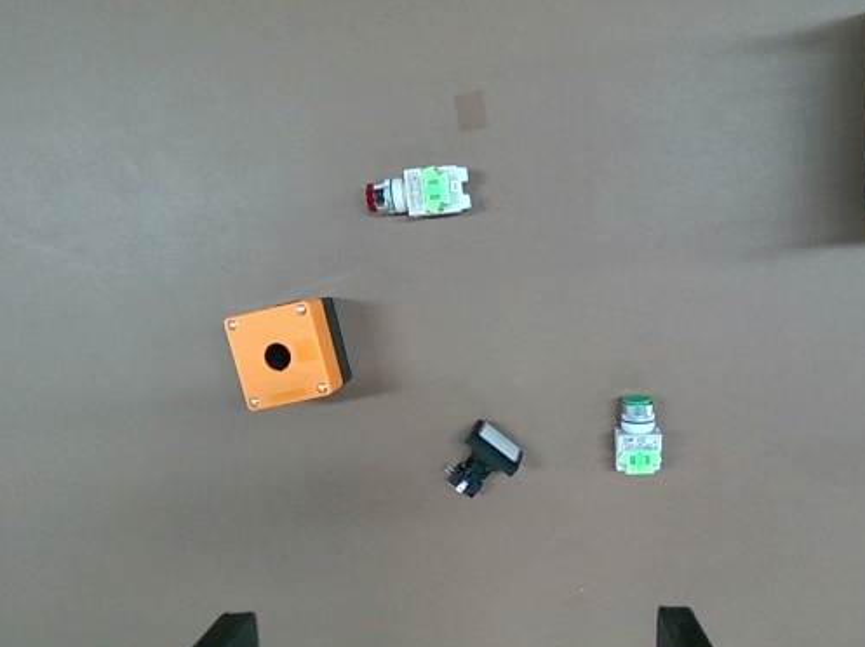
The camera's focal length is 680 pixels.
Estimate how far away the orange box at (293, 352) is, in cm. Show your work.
Actual size ≈ 8.3 cm
Edge pixels: (238, 366), (341, 341)
Size in the image = sqrt((341 - 238)^2 + (366 - 341)^2) = 106 px
Depth = focal length * actual size / size in the image = 680 * 8.3 / 106 = 53.2 cm
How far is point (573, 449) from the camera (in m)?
0.597
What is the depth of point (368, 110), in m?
0.556
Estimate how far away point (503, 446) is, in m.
0.577
